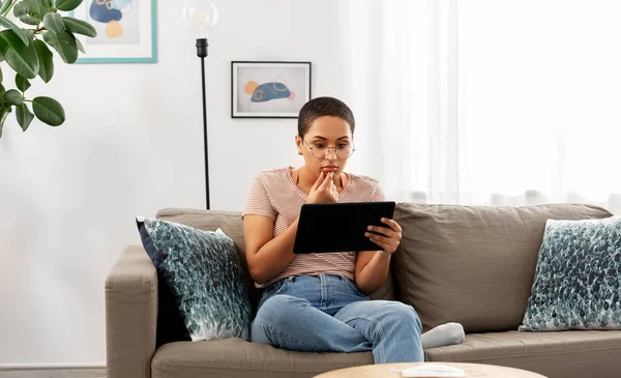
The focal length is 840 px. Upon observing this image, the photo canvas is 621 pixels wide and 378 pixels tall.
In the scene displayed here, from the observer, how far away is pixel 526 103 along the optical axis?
3.64 m

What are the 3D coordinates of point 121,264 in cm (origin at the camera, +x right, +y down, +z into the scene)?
(-54, 22, 241)

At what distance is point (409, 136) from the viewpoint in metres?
3.61

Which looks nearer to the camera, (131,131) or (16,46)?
(16,46)

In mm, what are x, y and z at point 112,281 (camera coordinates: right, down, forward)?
(-524, 244, 2209)

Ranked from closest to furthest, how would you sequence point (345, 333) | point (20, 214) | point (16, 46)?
point (345, 333), point (16, 46), point (20, 214)

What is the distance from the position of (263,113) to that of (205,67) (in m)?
0.32

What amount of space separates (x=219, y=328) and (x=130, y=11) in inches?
67.5

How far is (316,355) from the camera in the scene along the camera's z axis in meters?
2.25

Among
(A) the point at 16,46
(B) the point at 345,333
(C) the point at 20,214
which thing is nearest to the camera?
(B) the point at 345,333

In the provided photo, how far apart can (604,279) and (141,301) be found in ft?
4.78

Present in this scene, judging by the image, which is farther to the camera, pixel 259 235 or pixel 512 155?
pixel 512 155

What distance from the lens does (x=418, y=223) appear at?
287 cm

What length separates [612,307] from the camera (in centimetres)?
263

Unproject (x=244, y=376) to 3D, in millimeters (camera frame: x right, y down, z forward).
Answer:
(-175, 499, 2225)

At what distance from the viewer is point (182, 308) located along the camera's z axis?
7.77ft

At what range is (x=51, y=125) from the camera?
3266 millimetres

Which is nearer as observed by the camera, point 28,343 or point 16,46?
point 16,46

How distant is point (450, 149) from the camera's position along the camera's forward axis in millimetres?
3586

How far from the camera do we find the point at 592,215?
303 centimetres

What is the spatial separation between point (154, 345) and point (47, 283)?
150 cm

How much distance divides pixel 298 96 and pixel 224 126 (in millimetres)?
348

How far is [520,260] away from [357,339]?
840 mm
